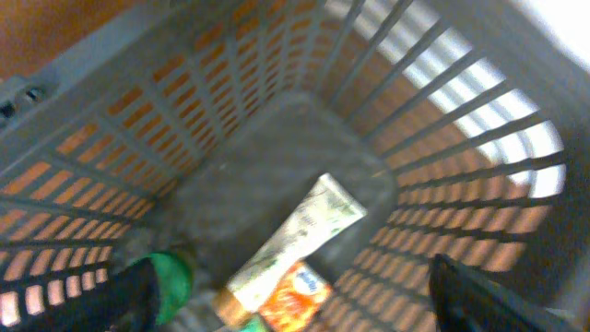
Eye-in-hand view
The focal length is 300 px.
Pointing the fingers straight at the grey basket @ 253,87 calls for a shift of 4.7 cm to the left and 0.7 cm up.
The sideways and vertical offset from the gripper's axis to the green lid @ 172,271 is 12.0 cm to the left and 14.7 cm down.
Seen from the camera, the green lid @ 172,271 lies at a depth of 29.0 cm.
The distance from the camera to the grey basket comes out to 32.5 cm.
